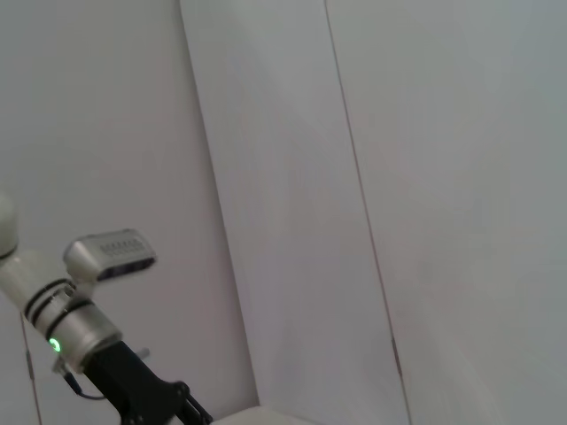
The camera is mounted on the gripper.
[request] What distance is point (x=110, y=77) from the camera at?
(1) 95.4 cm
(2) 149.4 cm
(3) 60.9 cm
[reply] 1
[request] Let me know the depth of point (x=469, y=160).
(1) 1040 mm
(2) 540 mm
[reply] 2
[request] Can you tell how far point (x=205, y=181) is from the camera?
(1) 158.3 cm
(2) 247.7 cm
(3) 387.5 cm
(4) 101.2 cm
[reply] 4
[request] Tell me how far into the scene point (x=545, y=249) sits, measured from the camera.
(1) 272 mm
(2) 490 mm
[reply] 2
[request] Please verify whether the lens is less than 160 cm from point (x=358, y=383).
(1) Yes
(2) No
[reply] 1
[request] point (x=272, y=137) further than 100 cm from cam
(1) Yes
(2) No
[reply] 2
